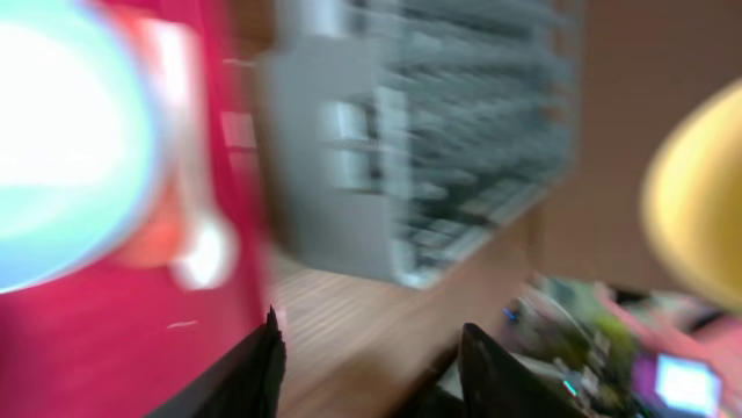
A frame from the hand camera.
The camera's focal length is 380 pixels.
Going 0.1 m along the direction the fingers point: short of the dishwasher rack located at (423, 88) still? yes
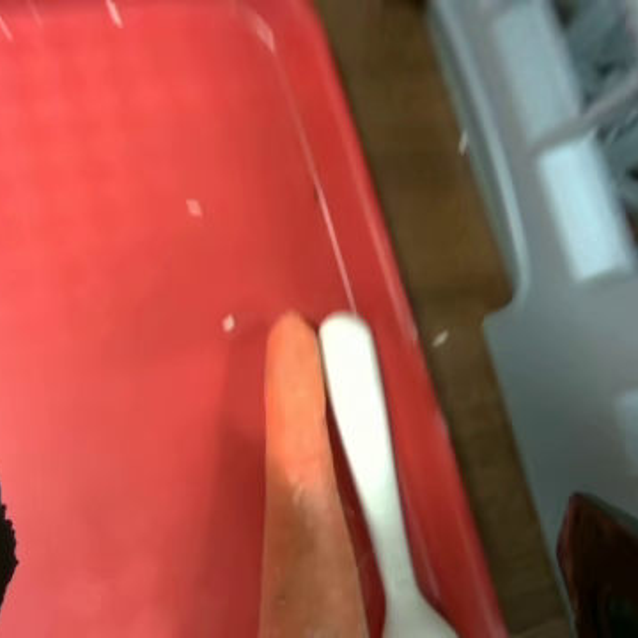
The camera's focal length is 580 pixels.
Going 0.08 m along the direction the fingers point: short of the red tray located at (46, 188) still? yes
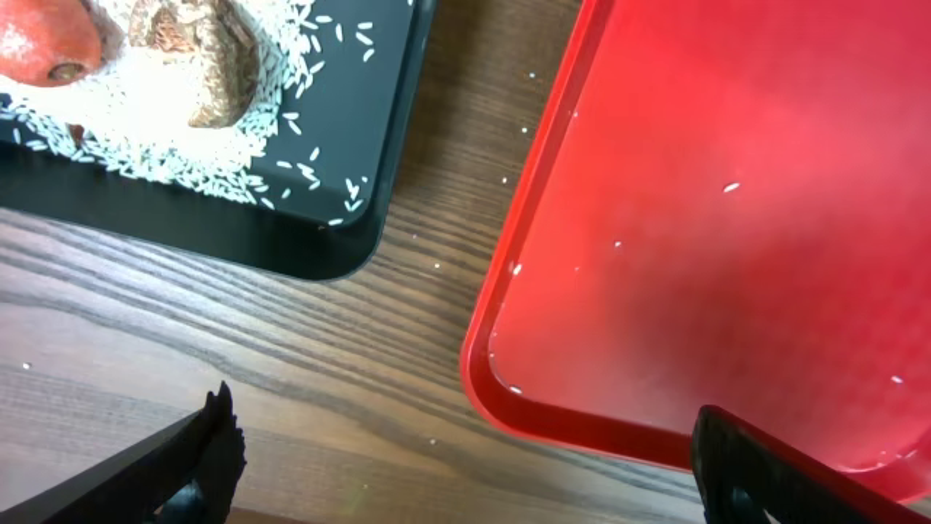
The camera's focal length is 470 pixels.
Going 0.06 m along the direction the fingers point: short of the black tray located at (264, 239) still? yes
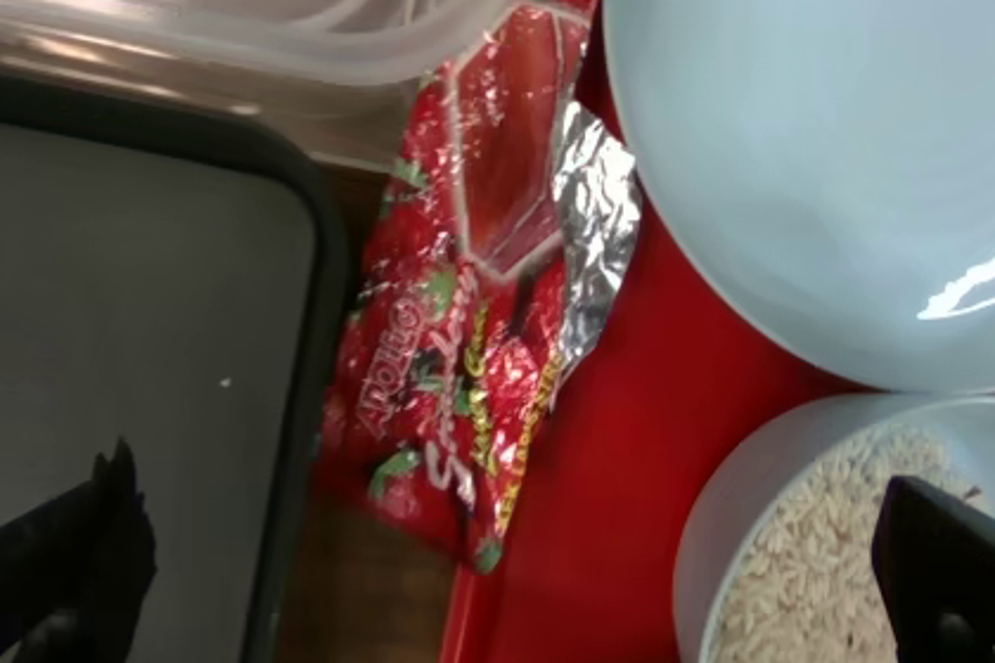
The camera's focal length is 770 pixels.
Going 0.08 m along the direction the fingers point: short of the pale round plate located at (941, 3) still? yes
